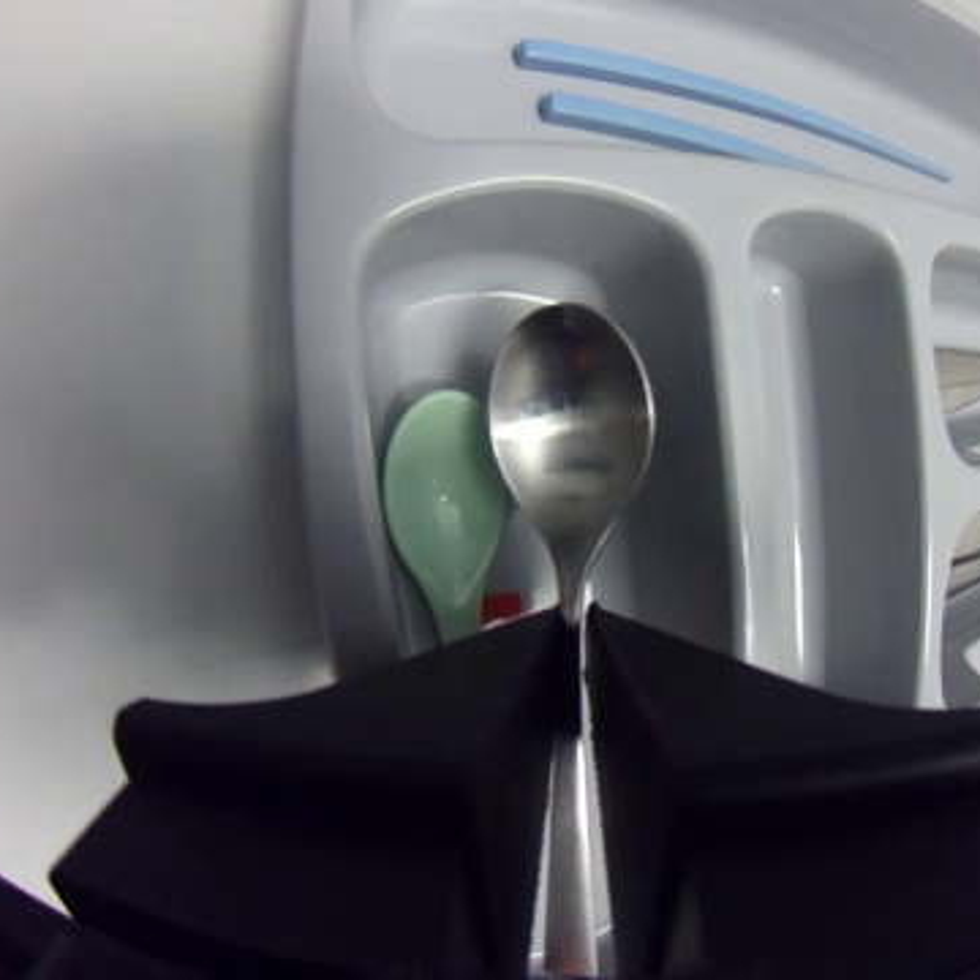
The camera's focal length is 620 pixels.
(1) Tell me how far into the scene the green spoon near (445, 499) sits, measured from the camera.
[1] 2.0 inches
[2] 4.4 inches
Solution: 2
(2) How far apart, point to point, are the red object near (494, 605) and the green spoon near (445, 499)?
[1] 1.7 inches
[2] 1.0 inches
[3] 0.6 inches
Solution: 2
